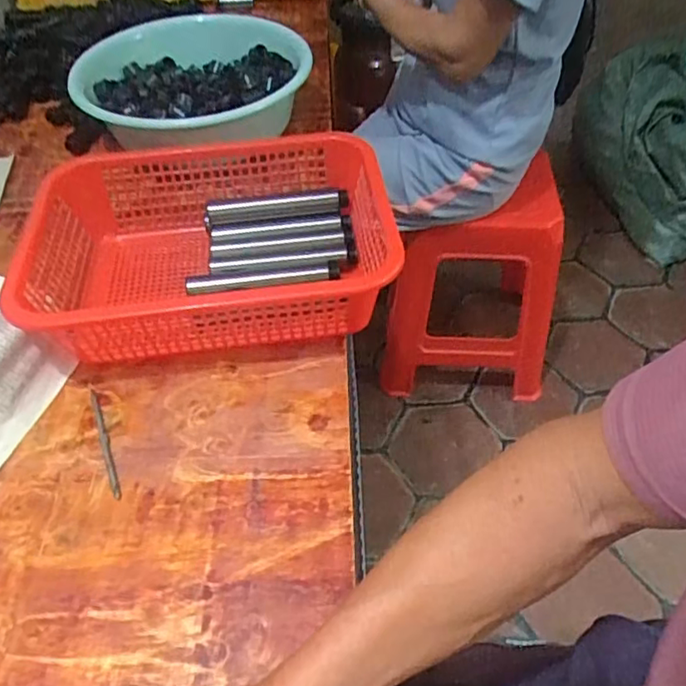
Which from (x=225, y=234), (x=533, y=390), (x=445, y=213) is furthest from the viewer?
(x=533, y=390)

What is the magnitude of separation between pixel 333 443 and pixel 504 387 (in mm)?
881

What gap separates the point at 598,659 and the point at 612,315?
1.12m

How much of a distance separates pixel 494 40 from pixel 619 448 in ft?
2.53

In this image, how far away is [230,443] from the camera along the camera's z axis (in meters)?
0.50

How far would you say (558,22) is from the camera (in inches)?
32.27

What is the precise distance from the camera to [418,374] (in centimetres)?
132.5

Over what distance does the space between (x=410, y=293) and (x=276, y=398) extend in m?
0.66

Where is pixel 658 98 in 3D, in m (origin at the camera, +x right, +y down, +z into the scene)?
(0.868, -0.673, 1.641)

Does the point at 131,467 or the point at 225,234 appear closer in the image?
the point at 131,467

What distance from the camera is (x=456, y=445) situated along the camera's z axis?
4.020 ft

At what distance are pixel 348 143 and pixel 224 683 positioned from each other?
0.50 m

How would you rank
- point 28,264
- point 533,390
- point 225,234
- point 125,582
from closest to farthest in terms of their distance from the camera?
point 125,582
point 28,264
point 225,234
point 533,390

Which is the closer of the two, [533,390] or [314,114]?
[314,114]

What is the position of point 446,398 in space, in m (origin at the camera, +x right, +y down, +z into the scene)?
(0.227, 0.121, 1.308)

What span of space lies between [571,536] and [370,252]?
32.5cm

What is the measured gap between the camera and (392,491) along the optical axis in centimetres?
115.2

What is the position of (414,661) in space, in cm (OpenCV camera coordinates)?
(4.1, 18.4, 34.3)

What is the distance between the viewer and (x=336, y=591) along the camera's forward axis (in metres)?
0.41

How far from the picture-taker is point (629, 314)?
1.45 m

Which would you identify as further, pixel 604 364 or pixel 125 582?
pixel 604 364

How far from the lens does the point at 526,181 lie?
42.07 inches

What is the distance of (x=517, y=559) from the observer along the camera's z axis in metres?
0.35
